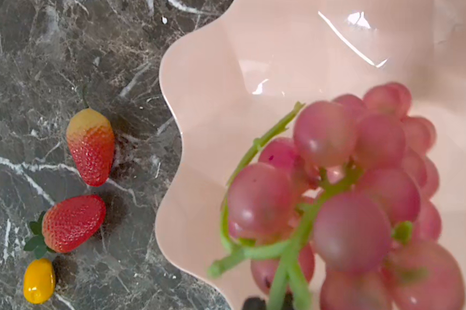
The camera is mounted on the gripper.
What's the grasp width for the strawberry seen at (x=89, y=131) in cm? 3.6
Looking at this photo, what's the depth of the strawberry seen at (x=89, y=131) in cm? 29.6
